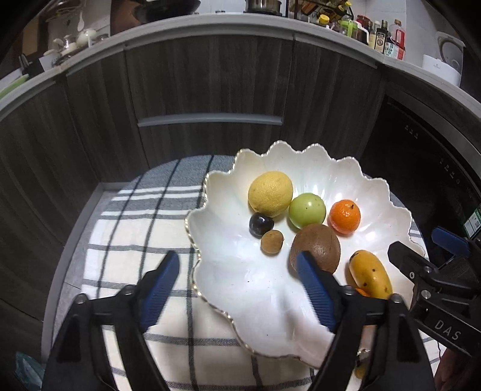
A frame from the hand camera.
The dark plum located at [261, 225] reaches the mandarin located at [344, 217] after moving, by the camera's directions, 111 mm right, 8 mm up and 1 mm back.
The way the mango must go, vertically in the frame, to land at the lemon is up.
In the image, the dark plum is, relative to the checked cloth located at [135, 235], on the right.
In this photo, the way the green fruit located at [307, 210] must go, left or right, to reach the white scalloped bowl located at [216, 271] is left.
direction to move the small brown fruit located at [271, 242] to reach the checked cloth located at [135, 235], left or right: left
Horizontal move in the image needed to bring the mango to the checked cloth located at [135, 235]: left.
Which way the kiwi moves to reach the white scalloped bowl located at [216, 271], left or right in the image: left.
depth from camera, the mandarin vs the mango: farther
